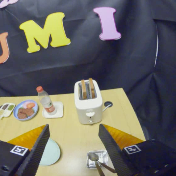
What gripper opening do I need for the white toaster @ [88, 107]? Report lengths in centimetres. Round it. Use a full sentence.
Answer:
From the image, the width of the white toaster @ [88, 107] is estimated at 12 cm.
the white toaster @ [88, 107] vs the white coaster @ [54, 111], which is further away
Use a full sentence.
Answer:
Seen from the camera, of the white toaster @ [88, 107] and the white coaster @ [54, 111] the further one is the white coaster.
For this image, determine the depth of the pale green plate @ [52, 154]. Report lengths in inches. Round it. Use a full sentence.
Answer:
The distance between the lens and the pale green plate @ [52, 154] is 13 in.
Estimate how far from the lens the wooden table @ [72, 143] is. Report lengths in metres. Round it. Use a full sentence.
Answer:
The wooden table @ [72, 143] lies at roughly 0.40 m from the camera.
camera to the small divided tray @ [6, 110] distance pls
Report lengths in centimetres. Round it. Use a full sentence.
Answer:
The distance from the camera to the small divided tray @ [6, 110] is 62 cm.
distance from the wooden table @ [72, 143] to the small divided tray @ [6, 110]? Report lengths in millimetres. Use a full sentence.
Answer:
The segment joining the wooden table @ [72, 143] and the small divided tray @ [6, 110] has a length of 576 mm.
